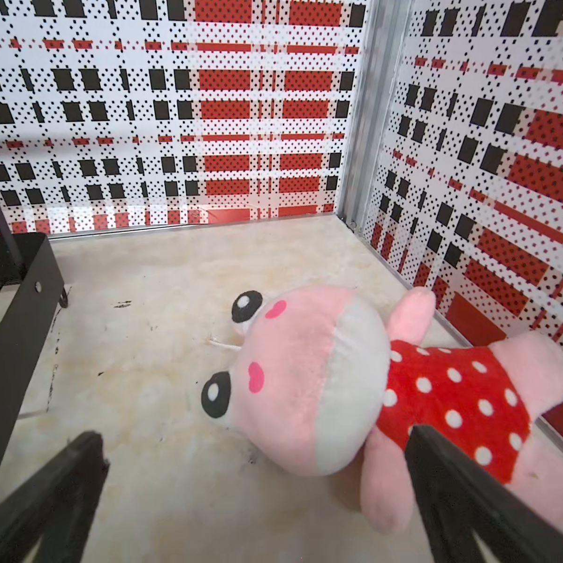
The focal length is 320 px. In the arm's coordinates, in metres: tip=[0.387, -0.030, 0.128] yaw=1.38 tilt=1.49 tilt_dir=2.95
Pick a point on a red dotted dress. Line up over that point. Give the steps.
Red dotted dress: at (457, 396)
Where the gripper would land: below the picture
Offset right in the picture ≈ 0.114 m
Offset up in the picture ≈ 0.066 m
Picture right, in the arm's axes = (cos(yaw), sin(yaw)) = (cos(1.38), sin(1.38)) = (0.190, 0.982)
Picture up, in the arm's axes = (-sin(yaw), cos(yaw)) = (-0.982, 0.190)
Move = offset right · picture right + offset up · picture up = 0.114 · (0.190, 0.982) + 0.066 · (-0.982, 0.190) = (-0.043, 0.124) m
Target = tip + move = (0.387, -0.030) + (-0.043, 0.124) = (0.344, 0.094) m
Length of the move = √((-0.043)² + 0.124²) = 0.131 m
Already lined up (within 0.02 m)? 0.131 ≥ 0.02, so no
